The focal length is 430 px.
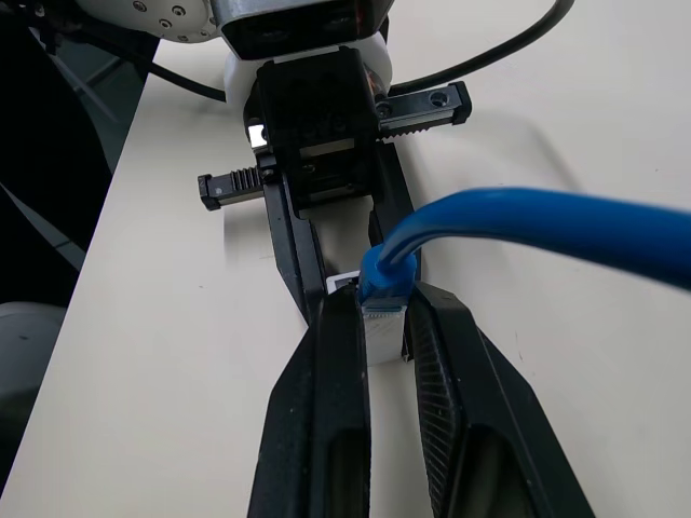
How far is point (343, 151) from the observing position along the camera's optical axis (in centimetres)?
14.7

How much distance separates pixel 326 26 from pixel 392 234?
2.90 inches

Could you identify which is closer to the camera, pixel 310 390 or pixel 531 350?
pixel 310 390

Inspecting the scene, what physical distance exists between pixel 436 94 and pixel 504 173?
0.061m

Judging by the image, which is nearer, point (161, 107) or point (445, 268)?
point (445, 268)

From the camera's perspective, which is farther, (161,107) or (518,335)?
(161,107)

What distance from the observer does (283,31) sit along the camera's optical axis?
0.364 feet

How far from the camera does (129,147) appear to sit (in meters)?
0.233

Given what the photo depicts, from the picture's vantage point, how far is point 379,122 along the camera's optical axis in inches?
5.55

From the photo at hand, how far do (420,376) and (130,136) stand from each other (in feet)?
0.742

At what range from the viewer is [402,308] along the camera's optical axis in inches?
3.78

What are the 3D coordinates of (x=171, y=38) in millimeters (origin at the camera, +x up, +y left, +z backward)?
(107, 82, -202)

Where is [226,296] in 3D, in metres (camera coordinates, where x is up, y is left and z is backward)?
(-0.015, 0.048, -0.175)

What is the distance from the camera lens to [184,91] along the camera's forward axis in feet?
0.831

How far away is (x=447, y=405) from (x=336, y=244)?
0.122m

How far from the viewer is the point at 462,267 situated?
0.172 m

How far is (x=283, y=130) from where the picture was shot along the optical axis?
13.6cm
